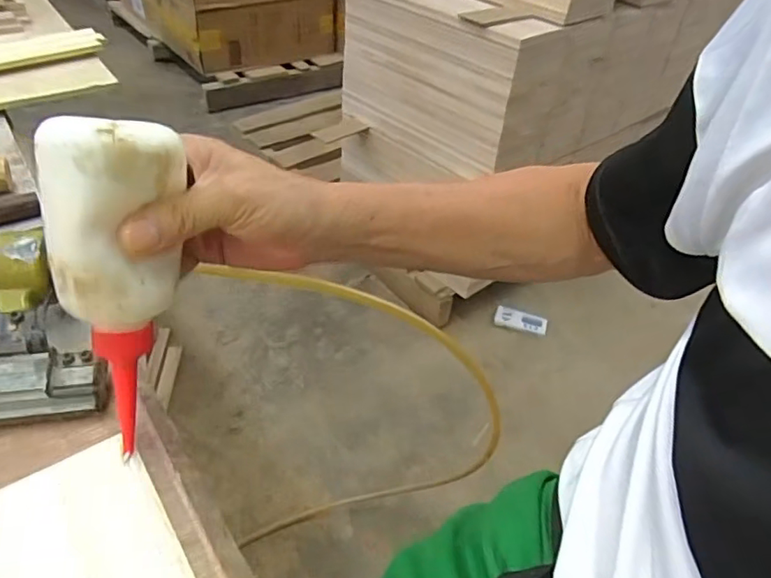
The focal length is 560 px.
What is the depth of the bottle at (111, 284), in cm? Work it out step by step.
Endpoints: (126, 119), (126, 458)
Physical span ~ 16.9 cm
Apparent span = 458 - 119 = 339 px
Distance = focal length * physical span / apparent span = 560 * 16.9 / 339 = 27.9 cm
